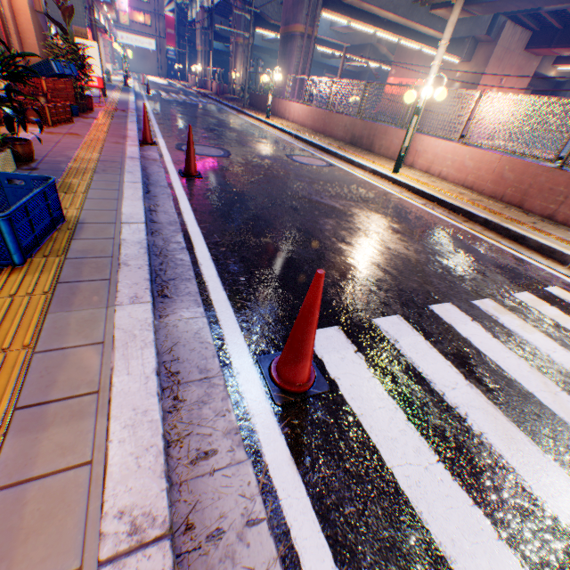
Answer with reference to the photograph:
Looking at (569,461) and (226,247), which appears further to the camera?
(226,247)

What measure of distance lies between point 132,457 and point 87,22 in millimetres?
22643

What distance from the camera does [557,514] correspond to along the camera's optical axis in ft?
4.98

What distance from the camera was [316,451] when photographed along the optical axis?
157cm

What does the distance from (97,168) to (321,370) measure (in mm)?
4406

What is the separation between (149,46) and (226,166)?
206 feet

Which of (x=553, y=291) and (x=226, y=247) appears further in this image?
(x=553, y=291)

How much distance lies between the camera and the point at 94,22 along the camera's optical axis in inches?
414

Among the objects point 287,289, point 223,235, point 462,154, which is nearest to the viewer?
point 287,289

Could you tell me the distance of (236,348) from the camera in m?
2.09

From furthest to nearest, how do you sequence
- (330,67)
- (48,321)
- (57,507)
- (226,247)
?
(330,67) → (226,247) → (48,321) → (57,507)

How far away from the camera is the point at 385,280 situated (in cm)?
332

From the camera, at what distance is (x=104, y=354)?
1.61 meters

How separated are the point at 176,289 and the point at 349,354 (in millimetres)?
1575

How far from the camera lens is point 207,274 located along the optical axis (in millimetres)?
2809

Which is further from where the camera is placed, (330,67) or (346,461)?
(330,67)

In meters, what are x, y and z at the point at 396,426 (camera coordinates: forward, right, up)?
(1.79, 0.70, -0.88)

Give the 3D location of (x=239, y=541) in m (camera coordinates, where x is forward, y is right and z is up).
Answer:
(1.20, -0.19, -1.08)

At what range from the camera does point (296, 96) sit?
2023 centimetres

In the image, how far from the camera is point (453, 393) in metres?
2.09

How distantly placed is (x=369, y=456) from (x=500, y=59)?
35067 mm

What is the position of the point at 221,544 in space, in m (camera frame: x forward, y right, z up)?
(1.18, -0.26, -1.07)

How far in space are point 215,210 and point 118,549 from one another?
3840 millimetres
